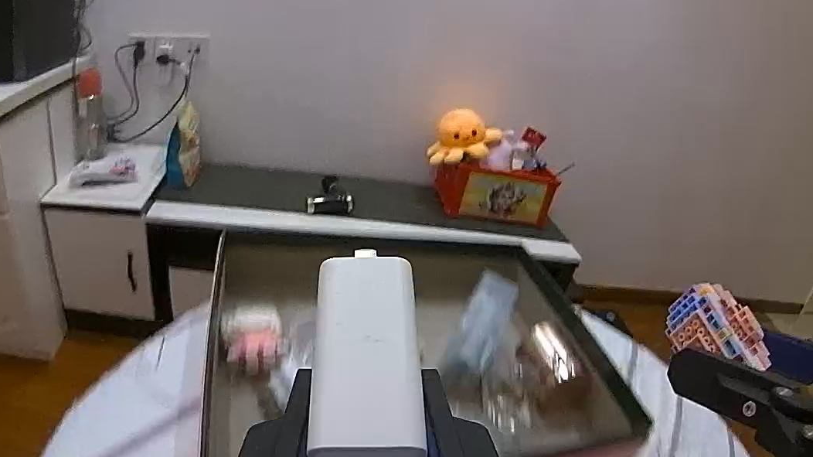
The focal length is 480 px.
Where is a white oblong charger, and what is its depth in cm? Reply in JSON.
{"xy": [365, 346], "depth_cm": 10.1}
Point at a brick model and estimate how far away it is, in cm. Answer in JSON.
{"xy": [718, 325], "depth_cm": 14.0}
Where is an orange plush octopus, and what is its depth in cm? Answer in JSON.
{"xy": [460, 134], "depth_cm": 126.0}
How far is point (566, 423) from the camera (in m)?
0.325
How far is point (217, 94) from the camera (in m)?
1.301
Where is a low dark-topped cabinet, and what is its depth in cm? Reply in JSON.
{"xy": [373, 204], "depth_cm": 132.0}
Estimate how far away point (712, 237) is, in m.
1.733
